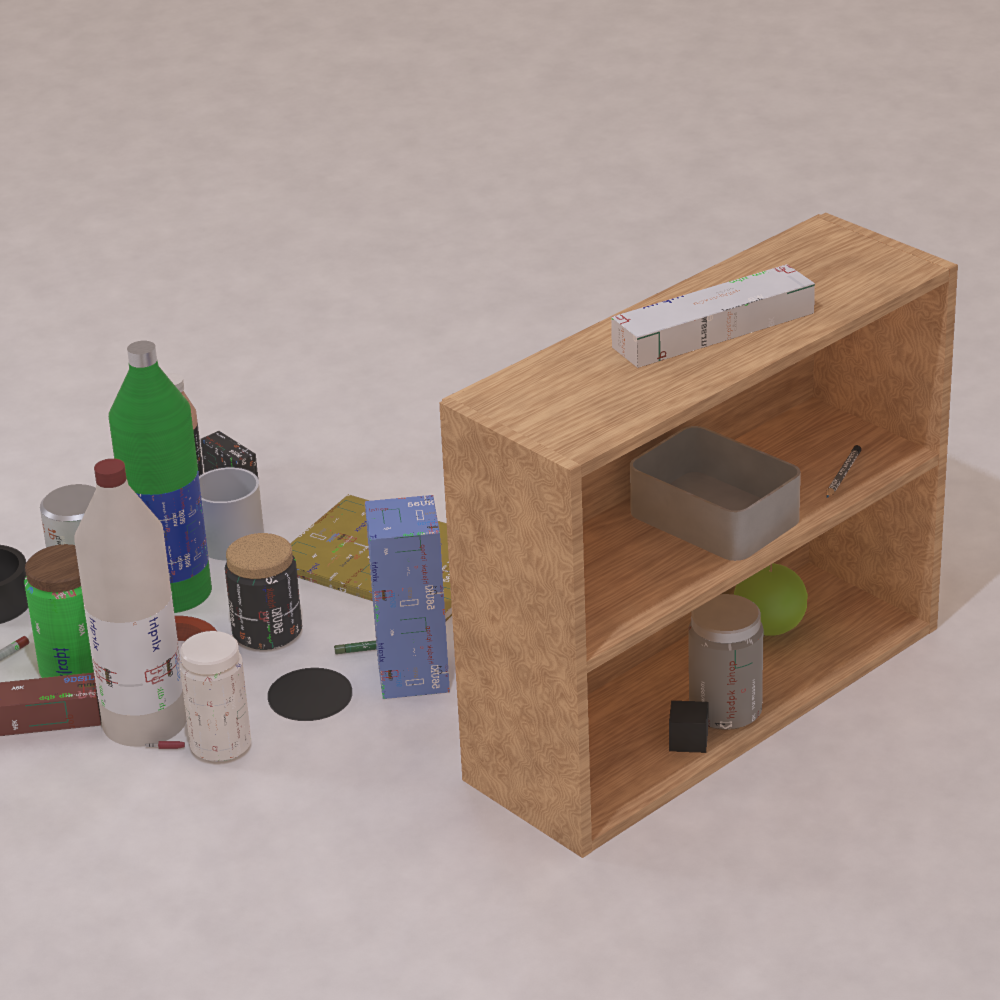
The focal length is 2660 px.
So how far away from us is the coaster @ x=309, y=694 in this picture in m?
From the viewpoint of this photo, the coaster @ x=309, y=694 is 2.79 metres away.

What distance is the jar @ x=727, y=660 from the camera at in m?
The jar @ x=727, y=660 sits 2.64 metres from the camera.

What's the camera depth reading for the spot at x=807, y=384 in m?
The z-distance from the camera to the spot at x=807, y=384 is 2.82 metres.

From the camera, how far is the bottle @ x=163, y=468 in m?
Along the camera's viewing axis, the bottle @ x=163, y=468 is 2.84 metres out.

